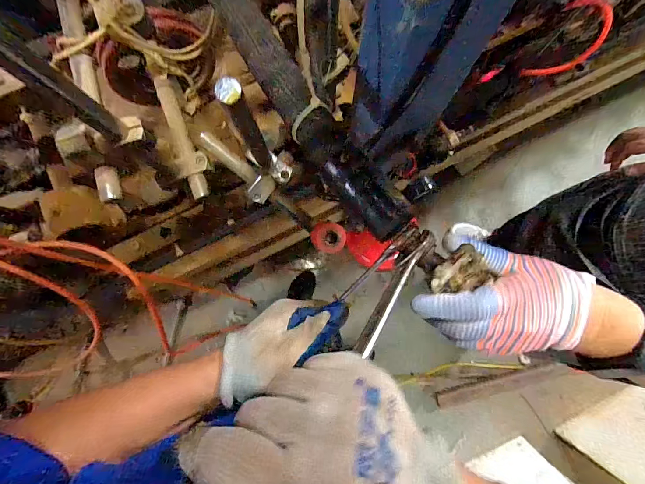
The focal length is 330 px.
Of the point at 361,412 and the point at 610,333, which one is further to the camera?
the point at 610,333

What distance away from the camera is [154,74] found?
20.12 inches

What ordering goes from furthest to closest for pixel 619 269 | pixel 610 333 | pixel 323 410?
pixel 619 269 > pixel 610 333 > pixel 323 410

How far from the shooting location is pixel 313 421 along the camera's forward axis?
15.1cm

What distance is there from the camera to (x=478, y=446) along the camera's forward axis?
1267mm

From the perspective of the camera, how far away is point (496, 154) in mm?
1349

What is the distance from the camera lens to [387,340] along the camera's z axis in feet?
4.357

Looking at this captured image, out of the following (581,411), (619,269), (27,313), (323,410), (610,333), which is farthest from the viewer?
(581,411)

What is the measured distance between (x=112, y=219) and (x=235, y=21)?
1.402 feet

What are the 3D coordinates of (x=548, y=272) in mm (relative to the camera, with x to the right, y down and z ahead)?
(183, 24, 261)

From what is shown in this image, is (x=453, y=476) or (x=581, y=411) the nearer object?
(x=453, y=476)

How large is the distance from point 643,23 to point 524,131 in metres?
0.500

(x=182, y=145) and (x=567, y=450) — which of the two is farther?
(x=567, y=450)

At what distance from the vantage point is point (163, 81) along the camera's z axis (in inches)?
20.38

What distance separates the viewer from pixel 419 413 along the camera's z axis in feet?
4.217

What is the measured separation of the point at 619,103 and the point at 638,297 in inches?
49.79

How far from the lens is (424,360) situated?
1.329 m

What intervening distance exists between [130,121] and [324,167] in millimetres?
276

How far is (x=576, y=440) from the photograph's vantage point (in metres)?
1.205

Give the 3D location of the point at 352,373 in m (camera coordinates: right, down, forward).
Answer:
(0.016, 0.071, 0.176)

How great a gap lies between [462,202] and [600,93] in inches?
24.89

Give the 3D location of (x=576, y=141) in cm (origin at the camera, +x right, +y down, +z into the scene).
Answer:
(103.8, -41.3, 130.7)

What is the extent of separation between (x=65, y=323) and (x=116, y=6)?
683 mm
